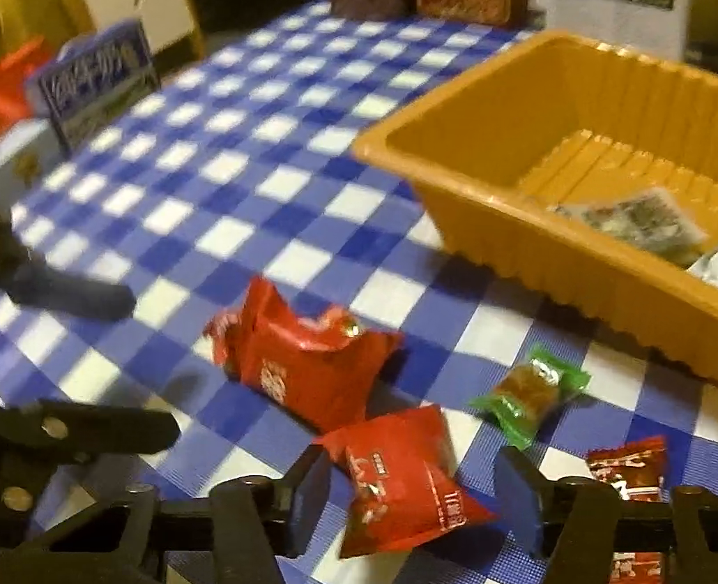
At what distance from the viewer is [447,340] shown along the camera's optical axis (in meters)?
0.223

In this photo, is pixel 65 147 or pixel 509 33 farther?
pixel 65 147

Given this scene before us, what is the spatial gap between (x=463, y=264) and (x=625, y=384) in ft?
0.322

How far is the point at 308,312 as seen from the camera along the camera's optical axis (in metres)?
0.245

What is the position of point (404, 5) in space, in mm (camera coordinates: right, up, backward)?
(44, 322, -521)

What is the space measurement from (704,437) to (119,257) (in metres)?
0.320

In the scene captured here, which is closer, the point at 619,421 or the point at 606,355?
the point at 619,421

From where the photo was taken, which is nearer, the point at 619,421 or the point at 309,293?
the point at 619,421

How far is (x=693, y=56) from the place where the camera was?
0.412 metres

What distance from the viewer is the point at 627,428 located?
0.579 ft

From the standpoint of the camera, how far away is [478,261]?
24.9 cm

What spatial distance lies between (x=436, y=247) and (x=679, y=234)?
0.404ft

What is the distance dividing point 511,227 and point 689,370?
9.9 centimetres

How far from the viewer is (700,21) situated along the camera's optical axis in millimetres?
424

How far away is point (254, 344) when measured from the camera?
20.1 cm

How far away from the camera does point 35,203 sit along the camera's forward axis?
0.370 metres

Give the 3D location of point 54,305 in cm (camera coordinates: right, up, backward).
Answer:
(-11.9, -0.3, -17.9)

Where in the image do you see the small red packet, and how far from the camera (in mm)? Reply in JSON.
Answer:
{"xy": [404, 491], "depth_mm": 145}
